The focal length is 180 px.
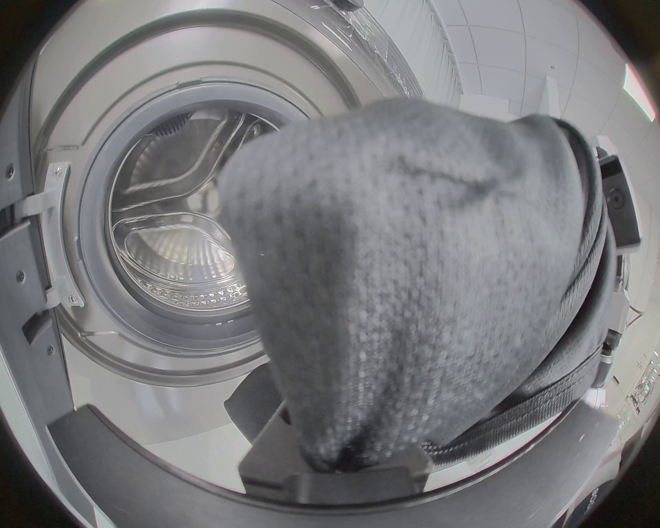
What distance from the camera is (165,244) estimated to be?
33.2cm

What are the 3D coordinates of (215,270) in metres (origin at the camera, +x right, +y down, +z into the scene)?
(-0.321, 0.021, 0.448)

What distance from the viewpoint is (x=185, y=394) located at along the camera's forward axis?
0.193m

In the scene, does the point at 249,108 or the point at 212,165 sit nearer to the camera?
the point at 249,108

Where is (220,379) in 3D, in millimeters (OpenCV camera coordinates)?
(-181, 193, 233)

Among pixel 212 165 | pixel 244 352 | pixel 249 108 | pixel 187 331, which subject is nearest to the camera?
pixel 249 108

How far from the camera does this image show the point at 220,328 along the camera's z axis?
9.73 inches

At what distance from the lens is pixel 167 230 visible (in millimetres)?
326

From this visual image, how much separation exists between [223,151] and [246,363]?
0.449m

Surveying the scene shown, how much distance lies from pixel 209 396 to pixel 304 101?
1.493 ft

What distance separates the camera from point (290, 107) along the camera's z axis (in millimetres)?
143

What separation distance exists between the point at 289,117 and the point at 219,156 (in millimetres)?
293

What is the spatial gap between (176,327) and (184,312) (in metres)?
0.036

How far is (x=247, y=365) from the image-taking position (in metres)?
0.268

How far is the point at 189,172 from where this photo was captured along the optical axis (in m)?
0.300

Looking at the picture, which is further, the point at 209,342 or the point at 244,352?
the point at 244,352

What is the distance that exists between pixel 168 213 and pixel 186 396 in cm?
37.1

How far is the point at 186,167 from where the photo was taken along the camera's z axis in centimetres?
29.3

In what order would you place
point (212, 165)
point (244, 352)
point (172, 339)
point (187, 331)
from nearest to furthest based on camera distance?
point (172, 339) < point (187, 331) < point (244, 352) < point (212, 165)

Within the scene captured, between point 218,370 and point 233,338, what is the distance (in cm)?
7.1

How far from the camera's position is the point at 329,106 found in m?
0.173

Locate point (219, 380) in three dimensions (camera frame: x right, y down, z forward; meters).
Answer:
(-0.183, 0.194, 0.233)

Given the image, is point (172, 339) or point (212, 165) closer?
point (172, 339)
